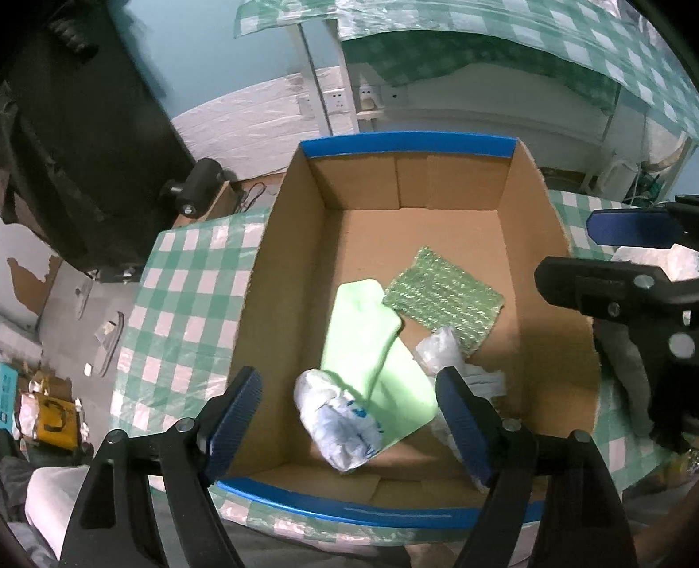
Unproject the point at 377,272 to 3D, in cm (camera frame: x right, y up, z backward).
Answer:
(3.0, 1.3, -29.0)

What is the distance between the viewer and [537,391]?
0.172m

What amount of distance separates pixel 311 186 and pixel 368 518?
0.297 meters

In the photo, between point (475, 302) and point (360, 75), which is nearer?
point (475, 302)

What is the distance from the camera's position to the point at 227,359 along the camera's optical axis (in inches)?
11.23

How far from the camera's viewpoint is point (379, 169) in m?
0.272

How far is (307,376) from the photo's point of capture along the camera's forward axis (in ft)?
0.721

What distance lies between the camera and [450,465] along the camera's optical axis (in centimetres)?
18.7

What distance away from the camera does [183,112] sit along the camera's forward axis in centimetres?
69.3

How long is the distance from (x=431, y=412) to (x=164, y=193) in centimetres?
100.5

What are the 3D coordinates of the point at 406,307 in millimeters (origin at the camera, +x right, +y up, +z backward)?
(54, -22, -254)

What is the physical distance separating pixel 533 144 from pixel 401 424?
98.0 centimetres

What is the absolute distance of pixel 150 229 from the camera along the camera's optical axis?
733mm

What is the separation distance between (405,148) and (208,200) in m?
0.830

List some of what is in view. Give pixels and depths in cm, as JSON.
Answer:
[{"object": "pale green foam sheet", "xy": [371, 335], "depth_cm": 24.8}, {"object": "open cardboard box", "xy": [287, 246], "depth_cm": 23.7}]

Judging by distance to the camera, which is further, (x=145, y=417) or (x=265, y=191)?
(x=265, y=191)

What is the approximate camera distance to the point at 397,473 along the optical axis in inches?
7.57

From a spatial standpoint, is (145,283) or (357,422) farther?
(145,283)
